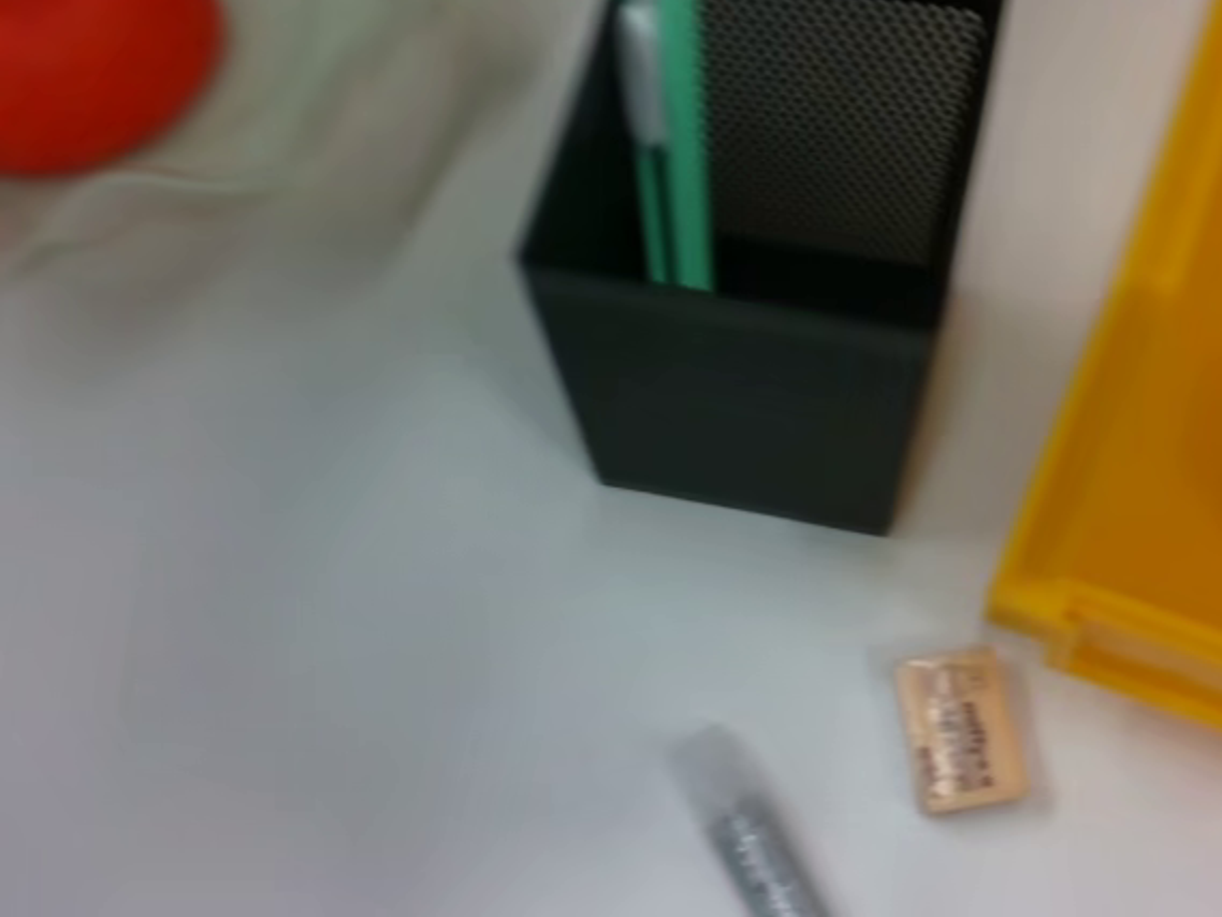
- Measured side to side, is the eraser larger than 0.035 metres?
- no
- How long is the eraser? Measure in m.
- ~0.031 metres
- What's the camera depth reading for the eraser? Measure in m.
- ~0.273 metres
